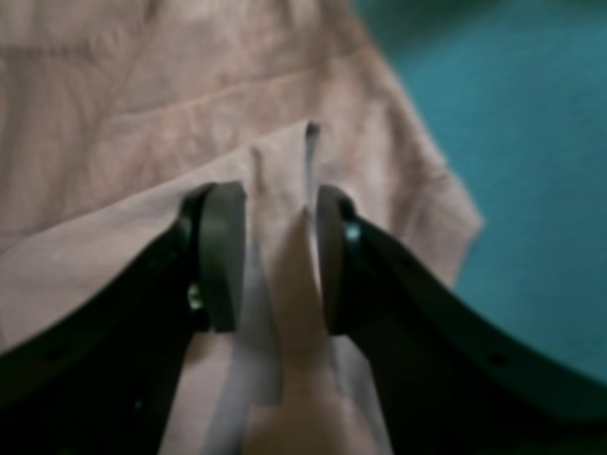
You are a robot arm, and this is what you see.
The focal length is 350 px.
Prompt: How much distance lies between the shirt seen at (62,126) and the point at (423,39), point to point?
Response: roughly 17.7 centimeters

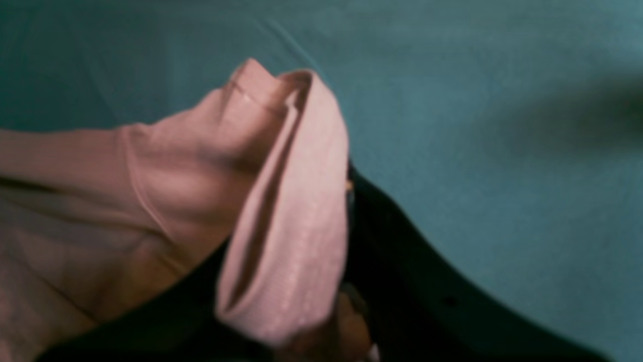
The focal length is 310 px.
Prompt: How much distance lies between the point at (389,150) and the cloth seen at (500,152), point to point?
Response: roughly 6.2 centimeters

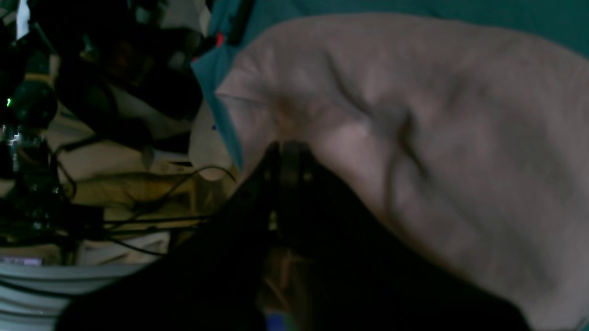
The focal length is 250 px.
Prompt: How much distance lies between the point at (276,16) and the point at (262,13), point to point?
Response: roughly 3.8 centimeters

